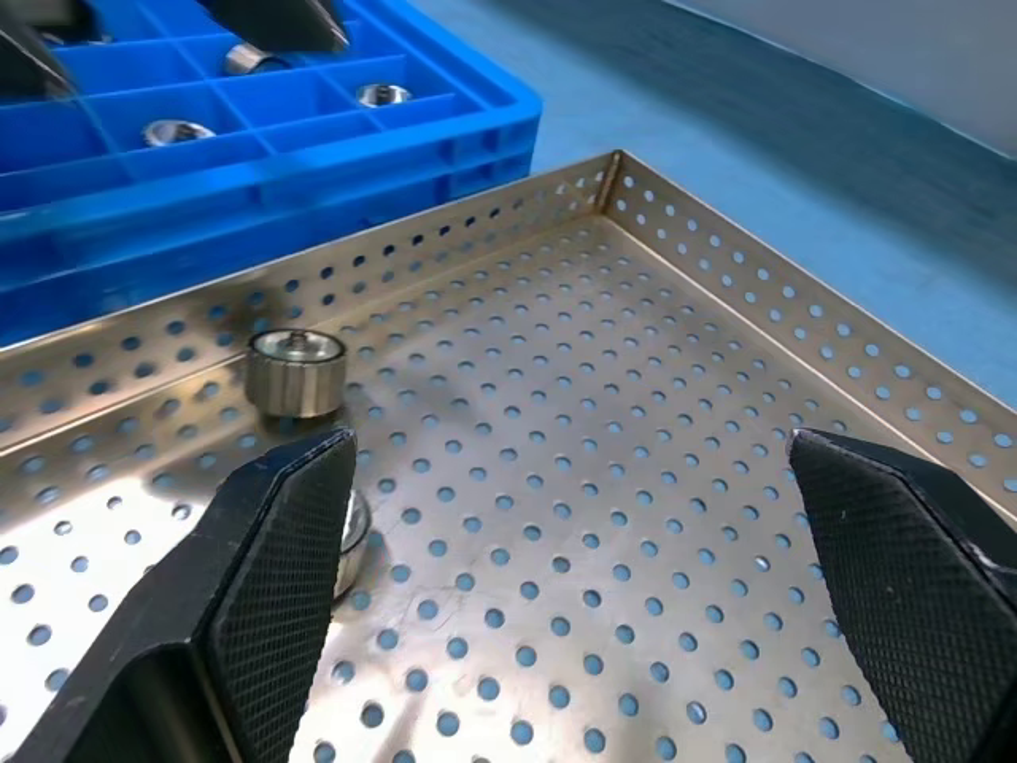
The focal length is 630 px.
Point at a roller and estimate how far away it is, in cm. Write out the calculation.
Location: (170, 131)
Opposite edges: (143, 136), (201, 125)
Size in pixels = √((201 − 143)² + (136 − 125)²) = 59 px
Actual size ≈ 2.6 cm
Depth = focal length × actual size ÷ size in pixels = 630 × 2.6 ÷ 59 = 27.8 cm
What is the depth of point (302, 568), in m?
0.08
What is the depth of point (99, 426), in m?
0.22
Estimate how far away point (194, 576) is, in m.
0.06
